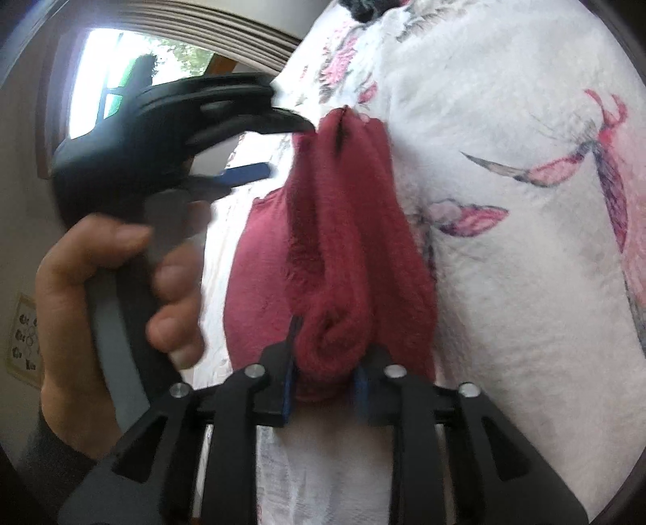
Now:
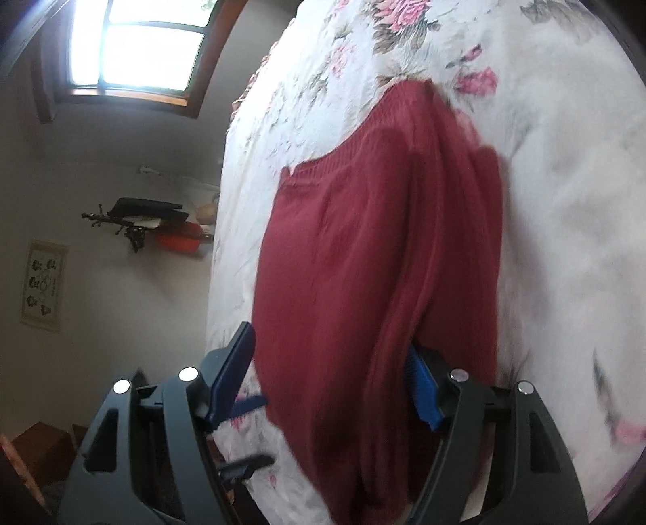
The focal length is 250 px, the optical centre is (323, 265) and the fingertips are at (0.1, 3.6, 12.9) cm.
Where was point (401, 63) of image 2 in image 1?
[334, 105]
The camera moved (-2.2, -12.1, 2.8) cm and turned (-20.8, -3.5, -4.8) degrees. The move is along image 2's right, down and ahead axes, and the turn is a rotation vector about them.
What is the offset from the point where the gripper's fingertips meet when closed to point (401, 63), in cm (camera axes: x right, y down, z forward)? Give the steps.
Match in image 1: (334, 105)
Lens distortion: too large to triangulate
Depth by eye ≈ 17.4 cm
Right of the camera ≈ 7.6 cm
Down from the camera ≈ -19.6 cm
From the fingertips = (right, down, depth) − fingertips = (7.6, -19.6, 17.4) − (0.1, 3.6, 12.9) = (7.5, -23.2, 4.5) cm
Between the fingers? no
